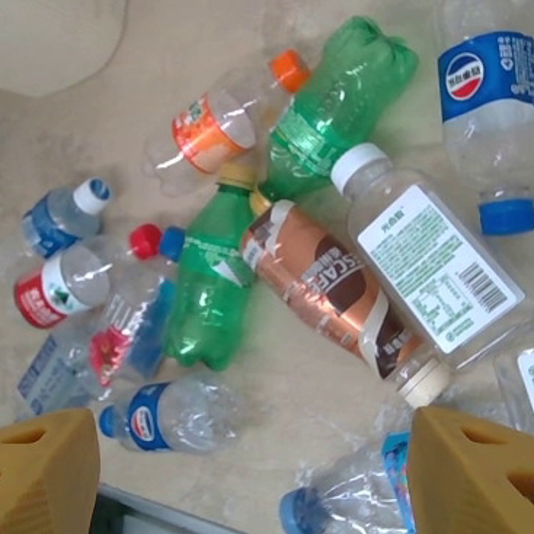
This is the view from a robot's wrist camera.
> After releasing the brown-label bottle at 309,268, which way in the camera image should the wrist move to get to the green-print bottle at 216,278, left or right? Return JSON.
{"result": "left"}
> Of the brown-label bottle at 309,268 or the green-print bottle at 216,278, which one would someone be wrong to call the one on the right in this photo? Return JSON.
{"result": "the green-print bottle"}
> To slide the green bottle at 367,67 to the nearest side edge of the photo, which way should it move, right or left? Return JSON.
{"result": "right"}
